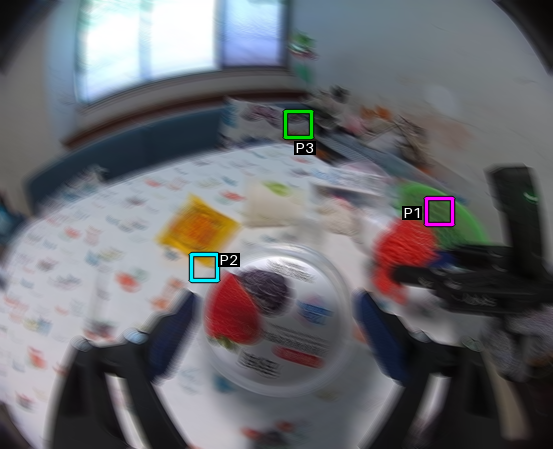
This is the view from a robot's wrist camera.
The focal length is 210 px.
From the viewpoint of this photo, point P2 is 0.257 m away.
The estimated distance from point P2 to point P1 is 0.579 m.
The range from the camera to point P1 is 0.451 m.
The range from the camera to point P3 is 1.204 m.
